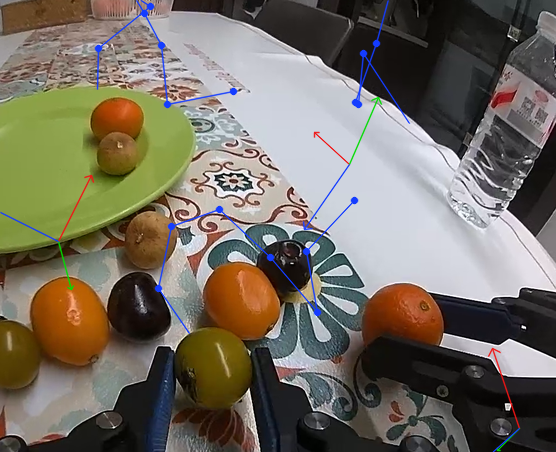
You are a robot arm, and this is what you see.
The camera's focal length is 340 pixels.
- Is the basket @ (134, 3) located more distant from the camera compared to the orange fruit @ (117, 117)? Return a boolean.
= true
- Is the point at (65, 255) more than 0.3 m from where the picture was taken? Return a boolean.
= false
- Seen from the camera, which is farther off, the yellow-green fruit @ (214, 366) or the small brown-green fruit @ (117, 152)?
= small brown-green fruit
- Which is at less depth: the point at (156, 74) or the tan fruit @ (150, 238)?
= tan fruit @ (150, 238)
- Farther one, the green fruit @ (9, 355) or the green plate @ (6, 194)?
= green plate
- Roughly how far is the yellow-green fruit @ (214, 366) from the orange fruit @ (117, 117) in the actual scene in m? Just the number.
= 0.193
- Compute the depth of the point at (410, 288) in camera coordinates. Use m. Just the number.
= 0.145
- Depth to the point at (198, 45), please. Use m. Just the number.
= 0.556
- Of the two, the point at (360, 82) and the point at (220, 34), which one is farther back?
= point at (360, 82)
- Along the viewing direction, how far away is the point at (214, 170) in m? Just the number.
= 0.240
